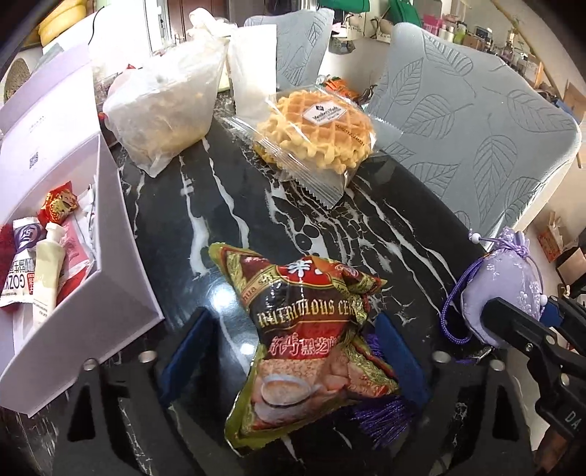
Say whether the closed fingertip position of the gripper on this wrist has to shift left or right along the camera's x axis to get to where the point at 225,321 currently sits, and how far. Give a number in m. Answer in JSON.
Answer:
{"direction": "left", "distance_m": 0.037}

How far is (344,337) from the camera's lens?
0.272 feet

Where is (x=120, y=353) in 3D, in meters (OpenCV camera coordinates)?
(-0.108, 0.066, 0.099)

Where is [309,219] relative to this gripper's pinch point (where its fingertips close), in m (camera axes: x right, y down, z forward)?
(0.013, -0.055, 0.029)

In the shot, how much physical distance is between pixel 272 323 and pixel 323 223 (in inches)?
3.70

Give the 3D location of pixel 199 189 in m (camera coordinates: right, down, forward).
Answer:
(-0.080, -0.050, 0.178)

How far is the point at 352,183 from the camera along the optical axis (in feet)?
0.603

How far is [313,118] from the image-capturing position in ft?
0.480

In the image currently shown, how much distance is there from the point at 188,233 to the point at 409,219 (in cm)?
17.1

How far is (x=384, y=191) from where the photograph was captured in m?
0.180

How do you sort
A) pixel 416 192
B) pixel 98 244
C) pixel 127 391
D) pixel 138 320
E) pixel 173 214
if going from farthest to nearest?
pixel 416 192 → pixel 173 214 → pixel 138 320 → pixel 98 244 → pixel 127 391

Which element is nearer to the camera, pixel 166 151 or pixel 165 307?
pixel 165 307

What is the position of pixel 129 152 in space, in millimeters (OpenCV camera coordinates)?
(-172, -101, 177)

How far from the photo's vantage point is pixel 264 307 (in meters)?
0.083

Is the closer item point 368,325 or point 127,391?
point 127,391

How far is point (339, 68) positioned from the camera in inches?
58.44

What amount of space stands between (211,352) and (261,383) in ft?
0.161

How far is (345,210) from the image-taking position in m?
0.165

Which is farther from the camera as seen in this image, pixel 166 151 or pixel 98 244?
pixel 166 151

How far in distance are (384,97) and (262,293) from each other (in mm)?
500

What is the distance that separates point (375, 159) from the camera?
0.209 meters

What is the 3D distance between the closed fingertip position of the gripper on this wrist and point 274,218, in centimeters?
6.4

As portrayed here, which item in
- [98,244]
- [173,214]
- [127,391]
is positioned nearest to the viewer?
[127,391]

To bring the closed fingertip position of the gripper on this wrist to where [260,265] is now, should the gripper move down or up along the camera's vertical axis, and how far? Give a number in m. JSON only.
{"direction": "up", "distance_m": 0.027}

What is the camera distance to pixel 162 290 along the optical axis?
12.6 cm

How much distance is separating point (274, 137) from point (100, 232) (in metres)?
0.131

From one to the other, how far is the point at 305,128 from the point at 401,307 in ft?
0.443
